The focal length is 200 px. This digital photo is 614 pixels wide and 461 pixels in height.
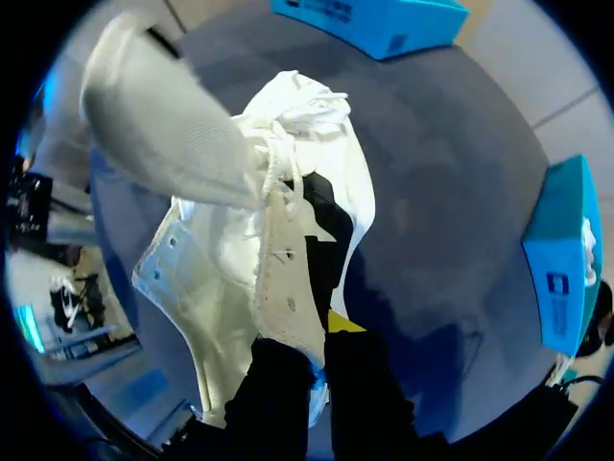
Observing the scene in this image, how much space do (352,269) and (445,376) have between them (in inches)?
9.73

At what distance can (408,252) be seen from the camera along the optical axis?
226mm

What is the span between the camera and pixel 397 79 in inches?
9.40

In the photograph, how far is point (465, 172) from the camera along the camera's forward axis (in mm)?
230

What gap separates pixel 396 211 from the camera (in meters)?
0.229

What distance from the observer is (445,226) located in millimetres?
227

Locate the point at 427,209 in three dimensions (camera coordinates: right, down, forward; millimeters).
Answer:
(135, -33, 228)

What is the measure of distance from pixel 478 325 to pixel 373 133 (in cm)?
32.4

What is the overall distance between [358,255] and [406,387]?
21.8cm

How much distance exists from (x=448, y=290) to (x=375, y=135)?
0.741ft

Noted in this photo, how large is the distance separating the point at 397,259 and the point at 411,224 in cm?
4.6

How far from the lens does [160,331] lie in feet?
0.720

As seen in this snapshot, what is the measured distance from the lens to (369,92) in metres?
0.238

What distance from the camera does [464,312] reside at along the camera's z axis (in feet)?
0.726

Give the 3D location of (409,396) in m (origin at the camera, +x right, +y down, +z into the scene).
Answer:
(0.137, 0.246, 0.216)

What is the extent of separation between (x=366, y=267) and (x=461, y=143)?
0.245 meters

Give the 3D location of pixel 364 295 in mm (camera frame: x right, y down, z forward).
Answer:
(51, 69, 224)

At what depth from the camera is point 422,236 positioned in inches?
8.93
